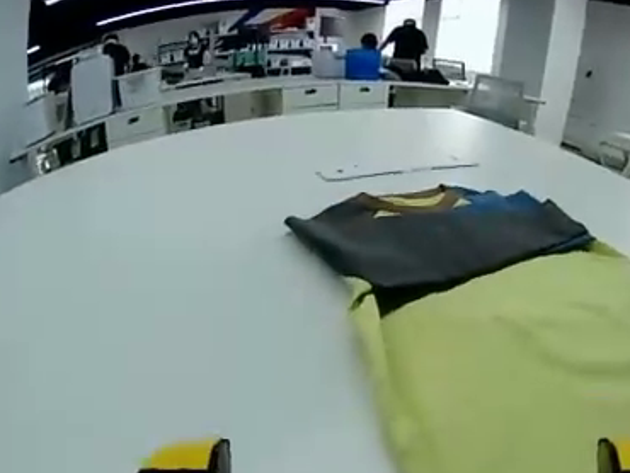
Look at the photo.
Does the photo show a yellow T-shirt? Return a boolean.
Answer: true
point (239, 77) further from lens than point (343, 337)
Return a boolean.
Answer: true
